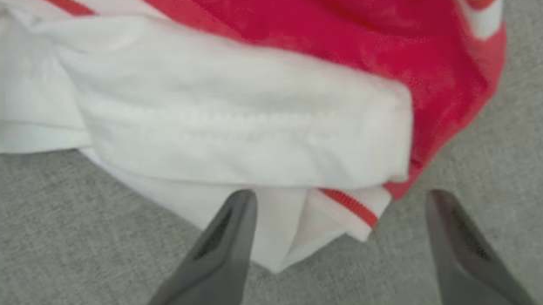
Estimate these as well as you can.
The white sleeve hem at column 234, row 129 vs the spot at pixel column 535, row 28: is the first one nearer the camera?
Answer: yes
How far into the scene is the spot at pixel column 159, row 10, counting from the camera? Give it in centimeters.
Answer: 11 cm
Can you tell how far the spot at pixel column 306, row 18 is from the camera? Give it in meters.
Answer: 0.12 m
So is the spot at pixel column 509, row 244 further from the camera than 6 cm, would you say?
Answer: yes
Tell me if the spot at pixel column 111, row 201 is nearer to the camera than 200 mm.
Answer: yes
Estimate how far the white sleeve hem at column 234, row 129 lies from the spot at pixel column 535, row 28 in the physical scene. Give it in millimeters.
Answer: 109 mm
